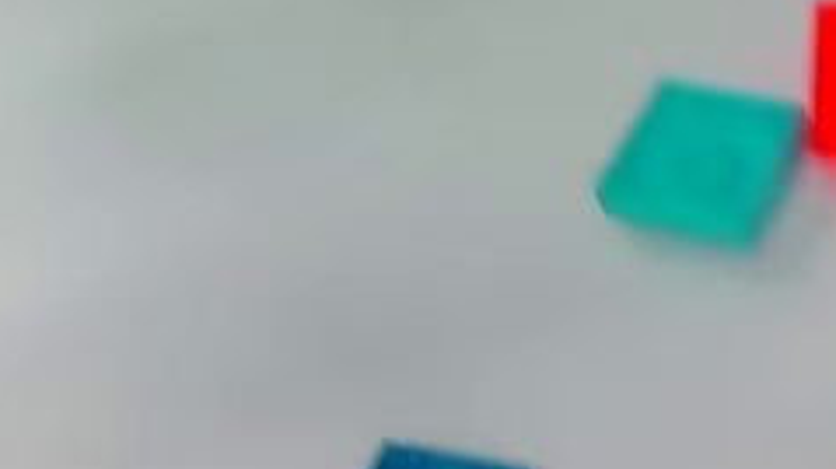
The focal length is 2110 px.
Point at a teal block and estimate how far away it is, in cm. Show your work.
Location: (708, 155)
Endpoints: (625, 145), (789, 181)
Span in the image = sqrt((789 - 625)^2 + (181 - 145)^2) = 168 px
True span ≈ 3.3 cm
Depth = focal length * true span / span in the image = 2110 * 3.3 / 168 = 41.4 cm
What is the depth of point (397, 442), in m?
0.403
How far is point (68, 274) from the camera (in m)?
0.473
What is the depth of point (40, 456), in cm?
43.5
